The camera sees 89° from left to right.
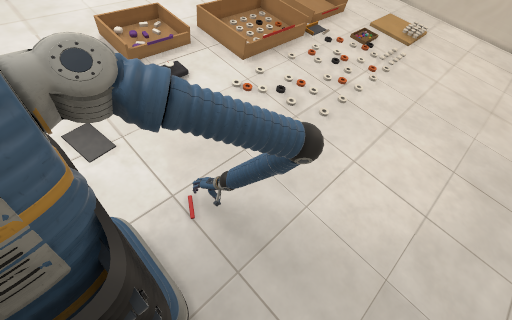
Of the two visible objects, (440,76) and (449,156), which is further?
(440,76)

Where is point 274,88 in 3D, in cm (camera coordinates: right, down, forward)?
(14.2, -54.8, 199.7)

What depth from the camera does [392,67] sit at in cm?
246.8

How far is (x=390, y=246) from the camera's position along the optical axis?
135.0 centimetres

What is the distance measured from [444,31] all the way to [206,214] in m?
3.677

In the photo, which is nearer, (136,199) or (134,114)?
(134,114)

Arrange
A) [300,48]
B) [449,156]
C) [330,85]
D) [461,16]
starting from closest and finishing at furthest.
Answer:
1. [449,156]
2. [330,85]
3. [300,48]
4. [461,16]

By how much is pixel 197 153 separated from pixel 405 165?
1.342 metres

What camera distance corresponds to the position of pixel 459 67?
2679 millimetres

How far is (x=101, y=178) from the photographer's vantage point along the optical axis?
4.365ft

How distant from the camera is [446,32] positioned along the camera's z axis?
10.446 feet

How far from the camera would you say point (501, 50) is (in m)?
3.111

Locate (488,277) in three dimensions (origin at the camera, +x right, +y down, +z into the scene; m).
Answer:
(1.186, 0.599, 1.330)

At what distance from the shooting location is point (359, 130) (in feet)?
6.089

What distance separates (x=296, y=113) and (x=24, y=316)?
5.562 ft

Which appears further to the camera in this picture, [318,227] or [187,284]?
[318,227]

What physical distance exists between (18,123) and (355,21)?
3358 millimetres

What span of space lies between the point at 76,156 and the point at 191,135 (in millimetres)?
611

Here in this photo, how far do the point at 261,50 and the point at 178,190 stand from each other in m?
1.494

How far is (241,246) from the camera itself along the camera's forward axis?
1232 millimetres

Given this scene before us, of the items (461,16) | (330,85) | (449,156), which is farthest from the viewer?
(461,16)

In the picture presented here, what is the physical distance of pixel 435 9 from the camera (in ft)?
11.129

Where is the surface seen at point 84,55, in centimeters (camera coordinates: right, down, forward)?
(-28.3, -17.2, 43.0)
